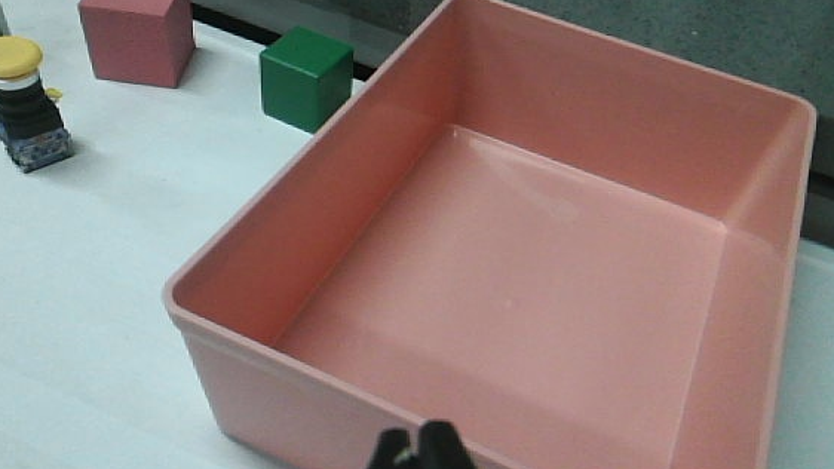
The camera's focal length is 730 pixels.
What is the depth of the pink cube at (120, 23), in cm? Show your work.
Real size ≈ 7.9 cm
Edges: (80, 18), (192, 32)
Size in pixels = √((192 − 80)² + (32 − 18)²) = 113 px
Depth = focal length × real size ÷ size in pixels = 730 × 7.9 ÷ 113 = 51.0 cm
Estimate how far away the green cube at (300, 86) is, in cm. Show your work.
Real size ≈ 6.6 cm
Edges: (287, 122), (320, 34)
Size in pixels = √((320 − 287)² + (122 − 34)²) = 94 px
Depth = focal length × real size ÷ size in pixels = 730 × 6.6 ÷ 94 = 51.3 cm
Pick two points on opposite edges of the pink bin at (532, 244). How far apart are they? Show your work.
Real size ≈ 23.6 cm
Edges: (290, 164), (777, 388)
Size in pixels = √((777 − 290)² + (388 − 164)²) = 536 px
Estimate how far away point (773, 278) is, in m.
0.360
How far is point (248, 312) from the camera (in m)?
0.361
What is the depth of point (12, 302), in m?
0.404
